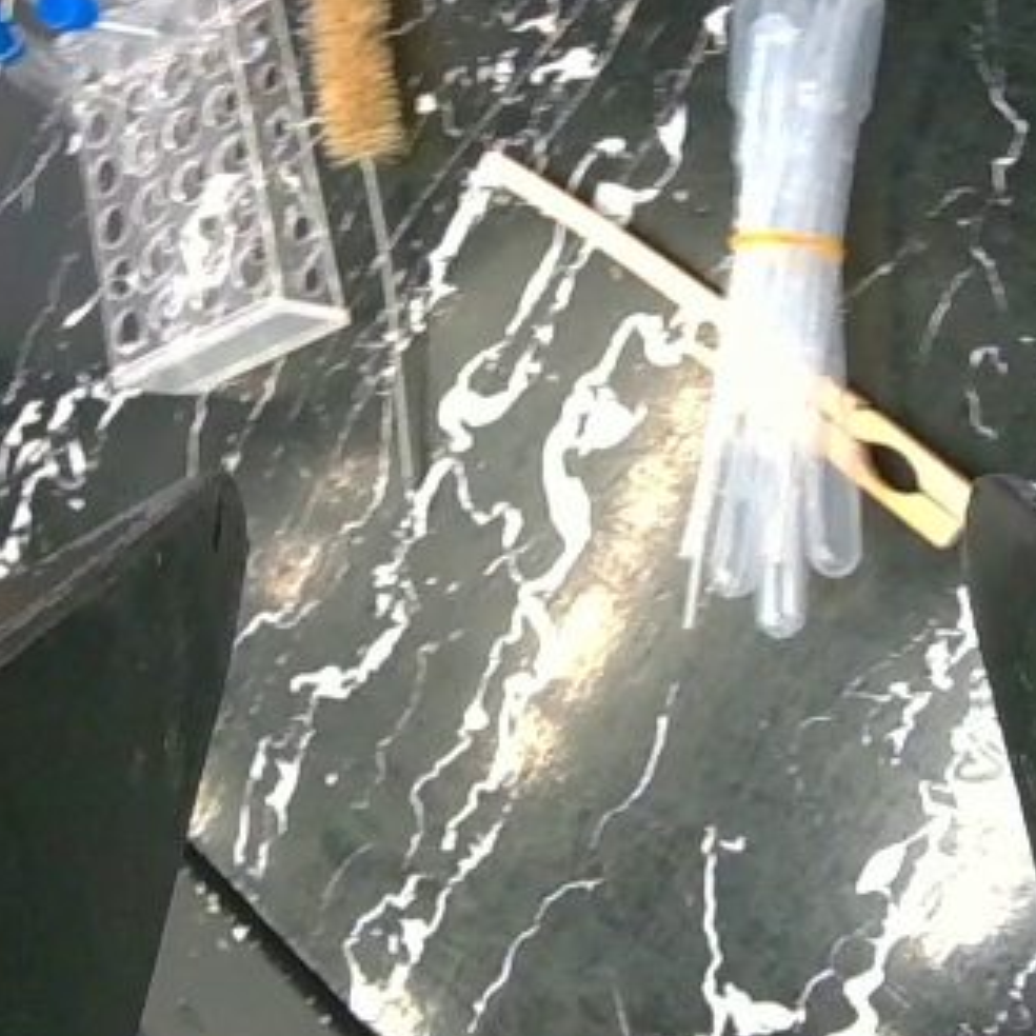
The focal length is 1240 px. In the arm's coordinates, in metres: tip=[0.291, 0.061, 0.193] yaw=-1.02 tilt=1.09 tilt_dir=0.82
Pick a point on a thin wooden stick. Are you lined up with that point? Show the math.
Thin wooden stick: at (860, 427)
Spot straight below the gripper: (923, 512)
Gap right in the picture: about -0.014 m
Gap up in the picture: about 0.021 m
Picture right, in the arm's axes = (cos(yaw), sin(yaw)) = (cos(-1.02), sin(-1.02)) = (0.523, -0.852)
Picture up, in the arm's axes = (-sin(yaw), cos(yaw)) = (0.852, 0.523)
Move = gap right * picture right + gap up * picture up = -0.014 * (0.523, -0.852) + 0.021 * (0.852, 0.523) = (0.011, 0.023) m
Goal = tip + move = (0.291, 0.061) + (0.011, 0.023) = (0.302, 0.084) m
Distance to move = sqrt(0.011^2 + 0.023^2) = 0.025 m
Lined up (within 0.02 m)? 0.025 >= 0.02, so no
